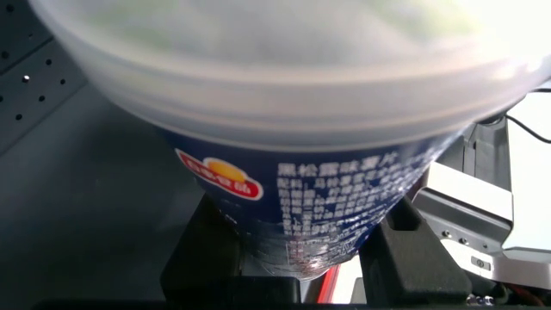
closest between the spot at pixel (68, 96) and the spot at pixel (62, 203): The spot at pixel (62, 203).
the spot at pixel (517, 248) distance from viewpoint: 16 inches.
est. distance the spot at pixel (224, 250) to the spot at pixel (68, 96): 12 inches.
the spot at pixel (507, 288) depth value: 14 inches.
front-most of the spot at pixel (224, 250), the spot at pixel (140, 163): The spot at pixel (224, 250).
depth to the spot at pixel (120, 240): 10 inches.
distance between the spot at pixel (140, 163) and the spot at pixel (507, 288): 18 inches.
